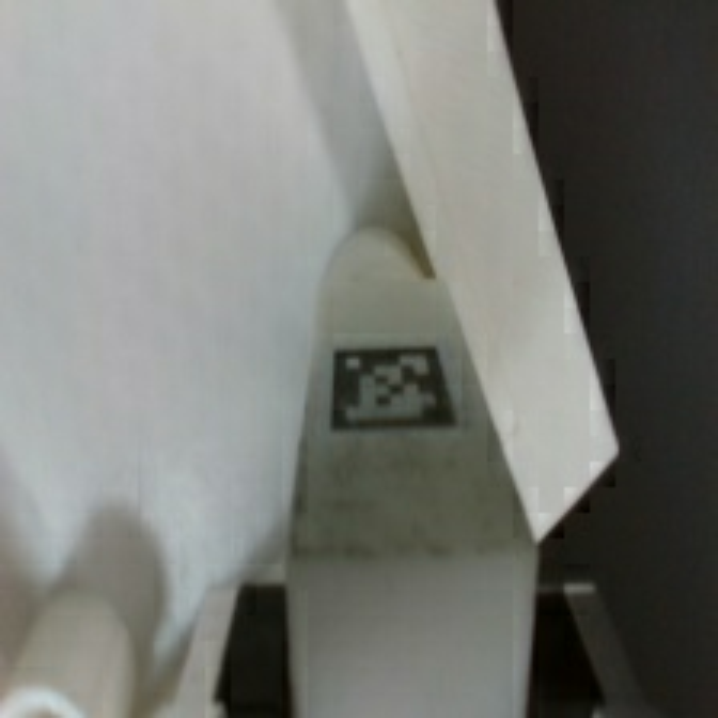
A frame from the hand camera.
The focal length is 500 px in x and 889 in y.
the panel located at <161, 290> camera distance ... 15 cm
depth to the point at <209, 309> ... 15 cm
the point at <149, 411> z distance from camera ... 15 cm
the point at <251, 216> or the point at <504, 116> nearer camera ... the point at <504, 116>
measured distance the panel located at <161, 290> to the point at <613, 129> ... 13 cm
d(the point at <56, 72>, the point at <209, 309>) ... 5 cm
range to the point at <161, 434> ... 16 cm
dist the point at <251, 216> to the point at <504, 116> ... 7 cm
